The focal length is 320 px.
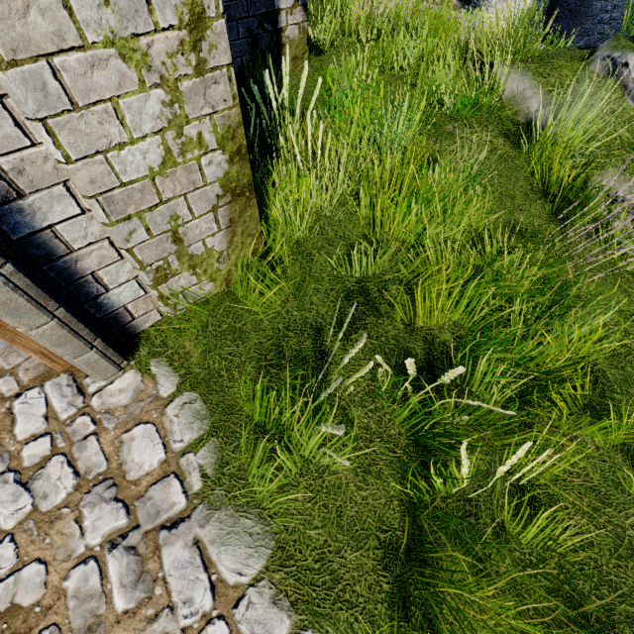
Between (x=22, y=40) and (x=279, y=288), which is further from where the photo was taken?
(x=279, y=288)

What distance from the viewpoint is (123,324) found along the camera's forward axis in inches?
93.7

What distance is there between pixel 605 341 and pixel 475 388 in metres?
1.15

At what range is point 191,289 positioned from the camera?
98.0 inches

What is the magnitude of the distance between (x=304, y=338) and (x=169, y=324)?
1.09 meters

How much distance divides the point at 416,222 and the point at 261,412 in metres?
2.30

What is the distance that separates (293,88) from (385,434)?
4995mm

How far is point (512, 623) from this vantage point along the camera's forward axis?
154 centimetres

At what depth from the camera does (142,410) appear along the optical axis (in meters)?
2.22

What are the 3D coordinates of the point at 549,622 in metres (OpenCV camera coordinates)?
(1.28, 1.68, 1.75)

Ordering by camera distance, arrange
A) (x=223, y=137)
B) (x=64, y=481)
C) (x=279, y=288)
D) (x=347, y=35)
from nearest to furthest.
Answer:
(x=223, y=137) < (x=64, y=481) < (x=279, y=288) < (x=347, y=35)

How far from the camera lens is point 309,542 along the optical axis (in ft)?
6.10

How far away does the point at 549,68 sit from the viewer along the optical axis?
13.7ft

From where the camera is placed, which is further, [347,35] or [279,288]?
[347,35]

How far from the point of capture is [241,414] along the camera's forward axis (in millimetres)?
2211

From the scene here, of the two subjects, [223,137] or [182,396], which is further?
[182,396]

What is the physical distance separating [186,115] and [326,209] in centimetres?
190

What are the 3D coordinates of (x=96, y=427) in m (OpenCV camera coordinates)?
(-1.50, 0.75, 2.16)

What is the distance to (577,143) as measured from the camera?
3598 mm

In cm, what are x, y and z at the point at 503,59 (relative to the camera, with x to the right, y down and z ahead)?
(265, -365, 450)

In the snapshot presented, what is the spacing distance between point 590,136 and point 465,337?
3.04 metres

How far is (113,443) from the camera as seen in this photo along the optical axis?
2.10m

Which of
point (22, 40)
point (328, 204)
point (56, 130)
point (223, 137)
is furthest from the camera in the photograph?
point (328, 204)
